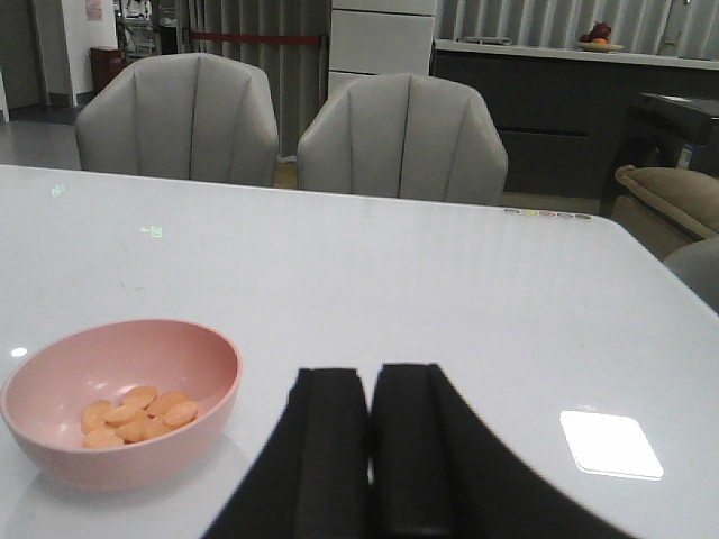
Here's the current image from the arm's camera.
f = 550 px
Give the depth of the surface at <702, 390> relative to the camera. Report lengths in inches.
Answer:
18.4
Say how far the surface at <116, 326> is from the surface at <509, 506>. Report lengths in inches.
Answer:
14.8
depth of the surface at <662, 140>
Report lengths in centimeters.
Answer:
176.0
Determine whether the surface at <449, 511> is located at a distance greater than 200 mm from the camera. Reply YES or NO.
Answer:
NO
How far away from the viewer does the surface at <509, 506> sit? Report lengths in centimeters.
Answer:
7.1
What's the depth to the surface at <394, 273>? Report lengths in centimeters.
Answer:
64.1
